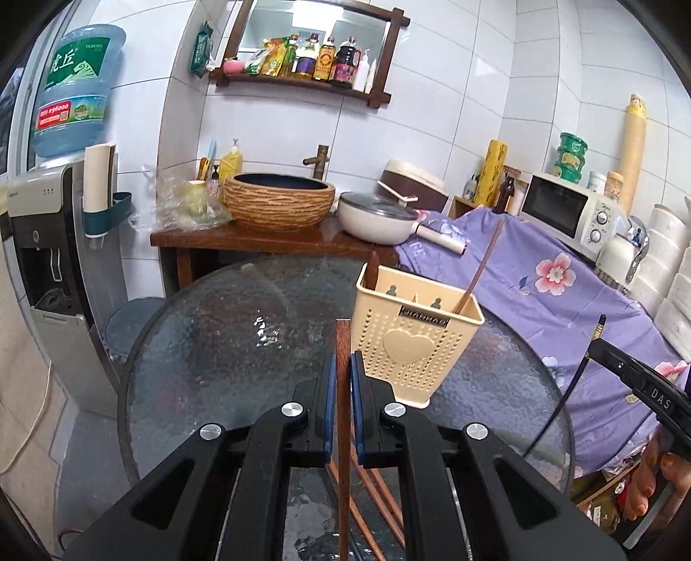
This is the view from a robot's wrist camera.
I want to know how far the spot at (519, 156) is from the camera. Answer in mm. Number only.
1015
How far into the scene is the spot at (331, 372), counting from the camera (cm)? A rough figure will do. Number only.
11
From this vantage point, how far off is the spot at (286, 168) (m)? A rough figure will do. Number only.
1.06
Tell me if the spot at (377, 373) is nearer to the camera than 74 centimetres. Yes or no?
Yes
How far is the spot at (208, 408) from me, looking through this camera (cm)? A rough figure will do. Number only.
27
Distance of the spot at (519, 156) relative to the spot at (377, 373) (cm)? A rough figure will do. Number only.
136
